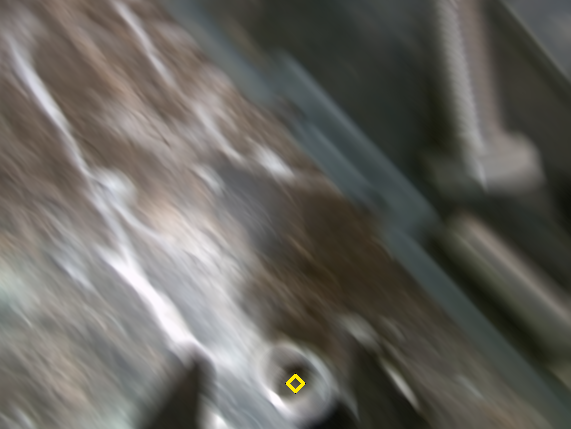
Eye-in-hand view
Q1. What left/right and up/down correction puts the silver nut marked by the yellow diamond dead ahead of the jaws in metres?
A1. 0.007 m right and 0.026 m down, then it's aligned.

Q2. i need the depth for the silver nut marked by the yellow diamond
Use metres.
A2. Estimated at 0.117 m.

